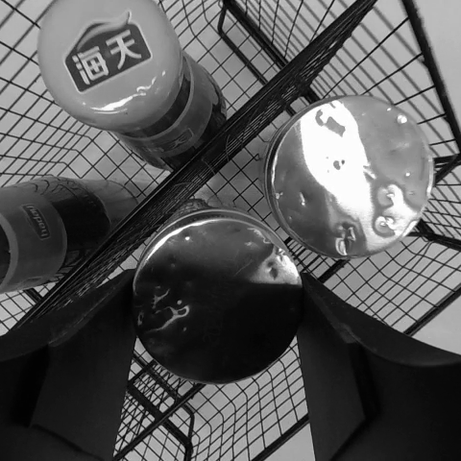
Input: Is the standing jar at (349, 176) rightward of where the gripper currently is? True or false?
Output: true
